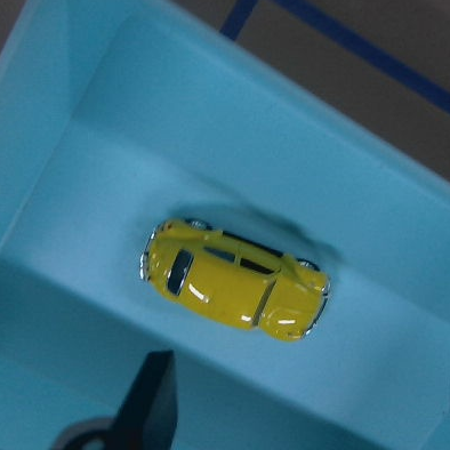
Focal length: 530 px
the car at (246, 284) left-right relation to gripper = Left
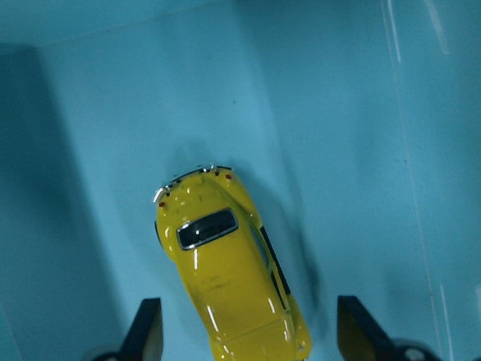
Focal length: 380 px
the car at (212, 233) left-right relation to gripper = Left
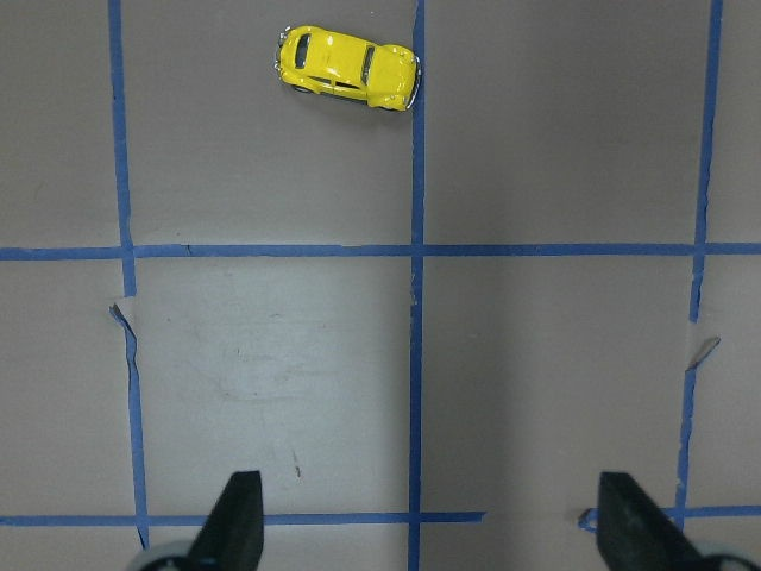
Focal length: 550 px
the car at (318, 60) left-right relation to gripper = Left
